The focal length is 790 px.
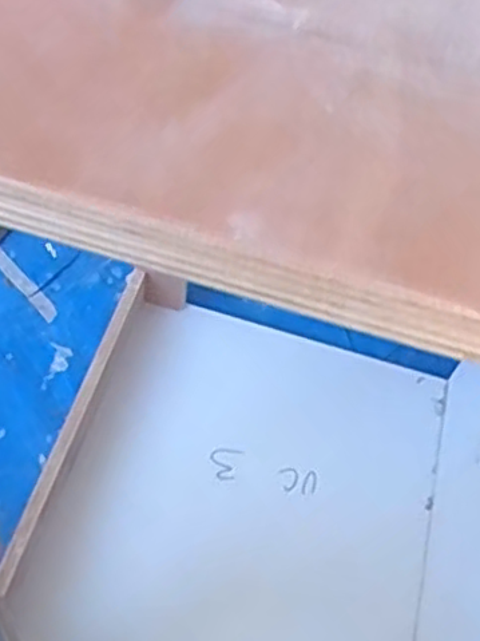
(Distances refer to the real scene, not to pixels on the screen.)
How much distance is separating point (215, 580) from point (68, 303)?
1.467 ft

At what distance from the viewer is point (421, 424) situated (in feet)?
3.657

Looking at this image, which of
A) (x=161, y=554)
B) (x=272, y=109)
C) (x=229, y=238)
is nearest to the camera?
(x=229, y=238)

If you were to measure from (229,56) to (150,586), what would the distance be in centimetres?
91.6

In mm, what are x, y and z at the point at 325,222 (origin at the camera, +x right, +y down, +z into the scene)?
(20, -23, 190)

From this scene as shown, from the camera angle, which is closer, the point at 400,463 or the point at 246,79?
the point at 246,79

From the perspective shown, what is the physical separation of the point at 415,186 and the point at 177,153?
0.198 feet

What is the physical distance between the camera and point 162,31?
22.3 centimetres

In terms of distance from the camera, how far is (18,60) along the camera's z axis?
21.0 centimetres

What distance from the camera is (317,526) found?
1054mm

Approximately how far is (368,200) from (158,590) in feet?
3.032

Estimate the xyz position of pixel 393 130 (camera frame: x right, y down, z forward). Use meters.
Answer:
(0.041, -0.051, 0.212)

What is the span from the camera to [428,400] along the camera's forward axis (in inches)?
44.76

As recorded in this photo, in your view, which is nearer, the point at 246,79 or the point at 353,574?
the point at 246,79

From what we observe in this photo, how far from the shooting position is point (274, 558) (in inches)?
41.34

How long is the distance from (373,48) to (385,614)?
3.013 ft

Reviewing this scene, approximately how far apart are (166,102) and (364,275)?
70 millimetres

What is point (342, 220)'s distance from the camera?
19.1 centimetres

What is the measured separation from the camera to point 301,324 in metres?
1.177

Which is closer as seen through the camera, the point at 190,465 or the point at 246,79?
the point at 246,79

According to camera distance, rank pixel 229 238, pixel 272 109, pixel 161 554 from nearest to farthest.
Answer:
pixel 229 238 → pixel 272 109 → pixel 161 554

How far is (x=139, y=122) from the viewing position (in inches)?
7.92

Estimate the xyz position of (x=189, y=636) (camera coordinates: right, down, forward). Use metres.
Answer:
(-0.066, 0.397, 1.028)
